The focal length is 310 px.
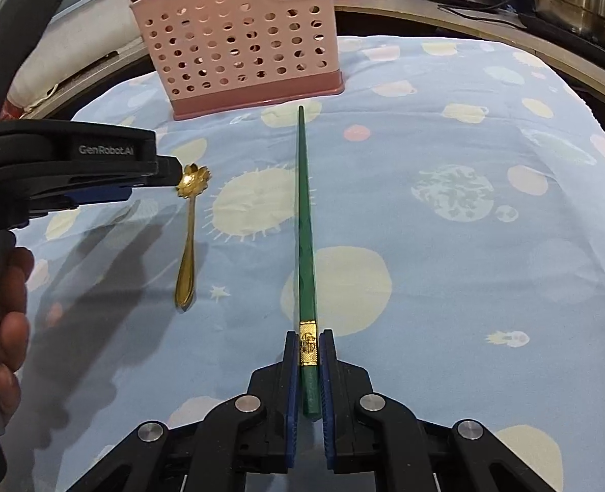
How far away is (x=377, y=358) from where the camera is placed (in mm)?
120

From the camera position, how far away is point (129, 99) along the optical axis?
38.0cm

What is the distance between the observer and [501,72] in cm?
26.7

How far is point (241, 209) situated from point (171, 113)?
0.21 meters

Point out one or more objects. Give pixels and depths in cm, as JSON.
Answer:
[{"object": "green chopstick", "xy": [305, 227], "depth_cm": 16.8}, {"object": "cloth-covered worktop", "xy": [487, 279], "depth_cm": 13.1}, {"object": "pink perforated caddy", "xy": [252, 51], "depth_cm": 24.9}]

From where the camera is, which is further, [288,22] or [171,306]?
[288,22]

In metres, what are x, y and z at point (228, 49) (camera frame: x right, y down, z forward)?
(-0.068, -0.182, 0.246)

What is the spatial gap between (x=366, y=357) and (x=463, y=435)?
0.07 meters

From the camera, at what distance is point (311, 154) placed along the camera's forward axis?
21.8 centimetres

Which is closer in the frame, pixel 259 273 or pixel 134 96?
pixel 259 273

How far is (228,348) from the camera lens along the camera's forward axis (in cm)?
13.6

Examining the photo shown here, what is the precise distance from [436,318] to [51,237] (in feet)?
1.01

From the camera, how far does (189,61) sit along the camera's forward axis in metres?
0.26

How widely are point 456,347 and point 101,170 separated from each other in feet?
0.52

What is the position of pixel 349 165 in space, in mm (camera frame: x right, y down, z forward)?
(31, -54, 203)

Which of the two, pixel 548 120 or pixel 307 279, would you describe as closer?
pixel 307 279

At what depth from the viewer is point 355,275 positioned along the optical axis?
0.15m

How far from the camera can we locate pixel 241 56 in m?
0.25
